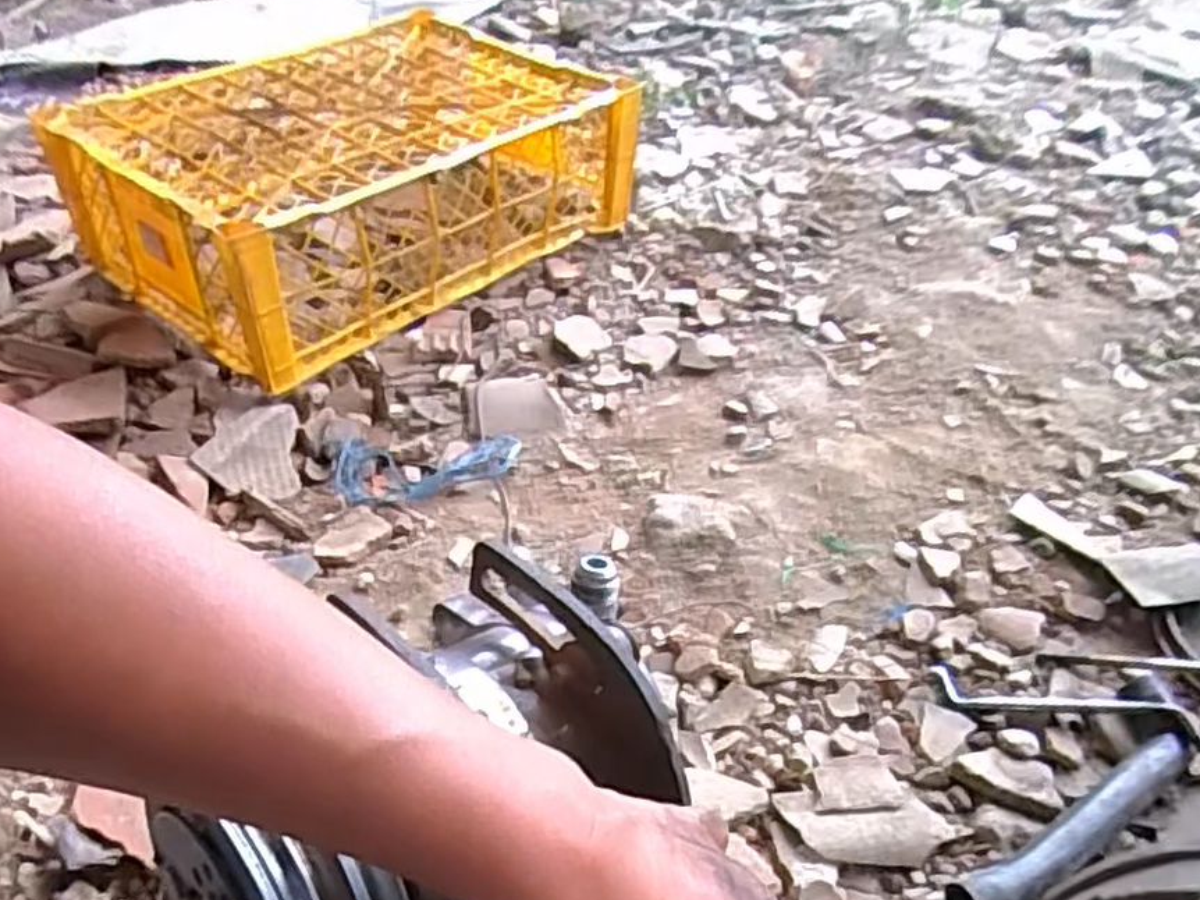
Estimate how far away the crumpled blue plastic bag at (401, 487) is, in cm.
71.1
